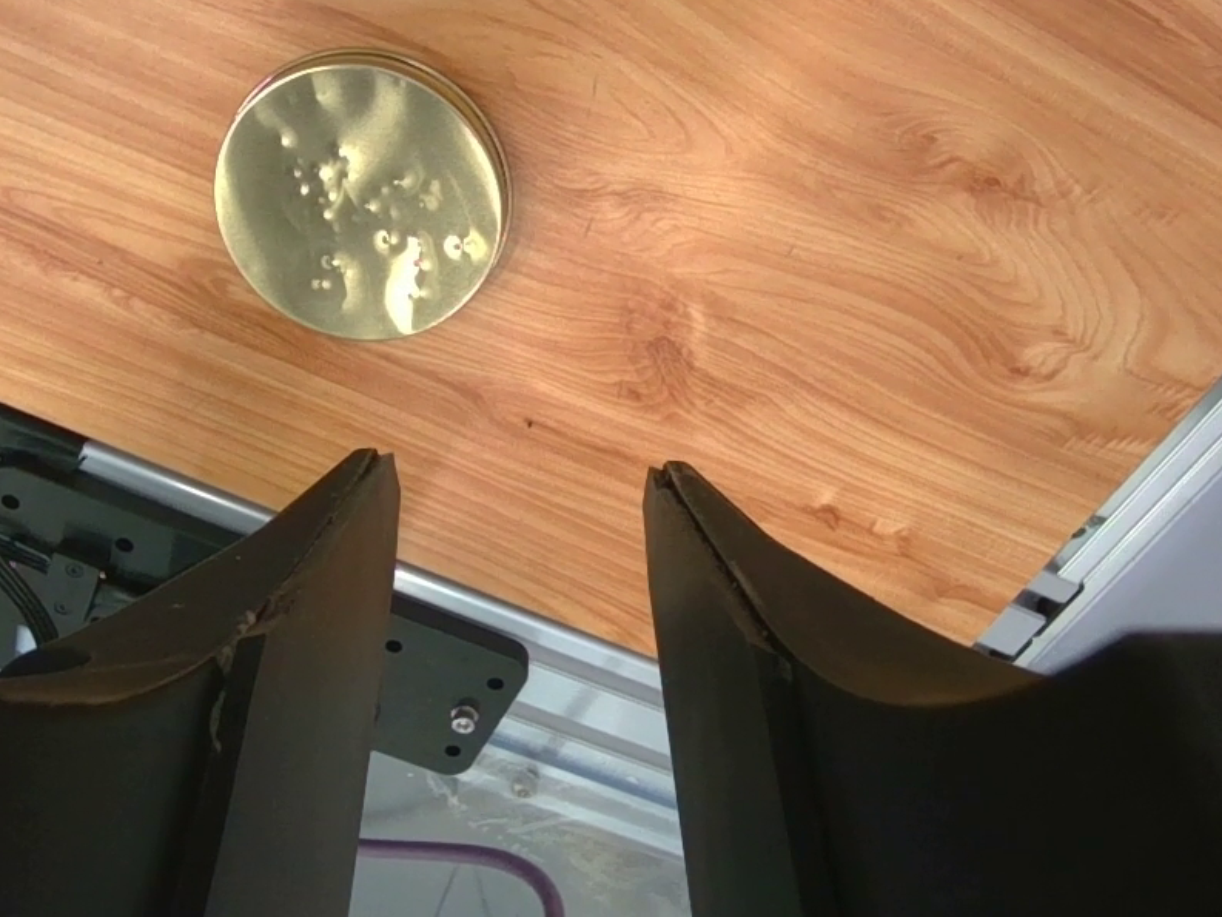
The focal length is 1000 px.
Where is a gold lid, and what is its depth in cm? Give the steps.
Location: (361, 202)
Opposite edges: (333, 51), (391, 339)
Size in pixels = √((391 - 333)² + (339 - 51)²) = 294 px
Physical size ≈ 8.4 cm
Distance = focal length × physical size / size in pixels = 1000 × 8.4 / 294 = 28.6 cm
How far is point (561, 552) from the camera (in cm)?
35.1
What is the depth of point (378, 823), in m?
0.402
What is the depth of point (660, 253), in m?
0.296
